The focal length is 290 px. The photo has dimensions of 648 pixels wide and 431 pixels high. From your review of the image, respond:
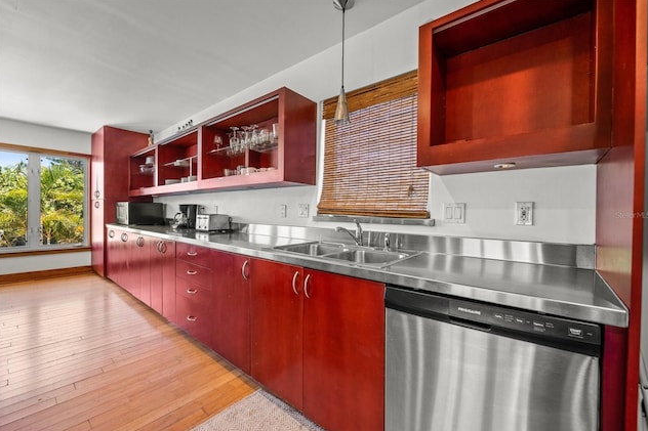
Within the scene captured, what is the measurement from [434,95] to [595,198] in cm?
83

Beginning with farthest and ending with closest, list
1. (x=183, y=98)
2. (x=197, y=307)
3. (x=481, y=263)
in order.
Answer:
(x=183, y=98) → (x=197, y=307) → (x=481, y=263)

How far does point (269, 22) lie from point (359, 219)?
1.49 meters

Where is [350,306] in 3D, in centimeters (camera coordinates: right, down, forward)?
(12, 40, 128)

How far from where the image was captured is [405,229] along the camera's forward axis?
1827 millimetres

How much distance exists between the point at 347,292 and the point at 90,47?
274cm

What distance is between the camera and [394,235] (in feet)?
5.97

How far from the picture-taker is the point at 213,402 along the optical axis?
1691 millimetres

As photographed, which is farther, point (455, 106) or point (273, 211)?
point (273, 211)

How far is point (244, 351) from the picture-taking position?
1.83 m

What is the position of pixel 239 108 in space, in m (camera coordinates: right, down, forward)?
(-0.73, -0.94, 2.51)

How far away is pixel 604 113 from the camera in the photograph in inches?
37.3

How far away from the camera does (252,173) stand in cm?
244

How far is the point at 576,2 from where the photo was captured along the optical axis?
3.87 ft

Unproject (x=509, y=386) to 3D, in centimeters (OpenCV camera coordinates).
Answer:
(58, 54, 91)

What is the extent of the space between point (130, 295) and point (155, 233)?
1.52m

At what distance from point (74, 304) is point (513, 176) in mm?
4411

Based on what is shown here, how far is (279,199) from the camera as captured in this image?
103 inches

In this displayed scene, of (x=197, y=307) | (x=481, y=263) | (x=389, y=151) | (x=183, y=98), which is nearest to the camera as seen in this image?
(x=481, y=263)

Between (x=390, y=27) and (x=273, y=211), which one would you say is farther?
(x=273, y=211)

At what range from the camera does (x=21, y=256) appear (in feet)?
14.1

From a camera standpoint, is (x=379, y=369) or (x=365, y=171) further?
(x=365, y=171)

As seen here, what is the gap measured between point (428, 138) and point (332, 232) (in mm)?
1005
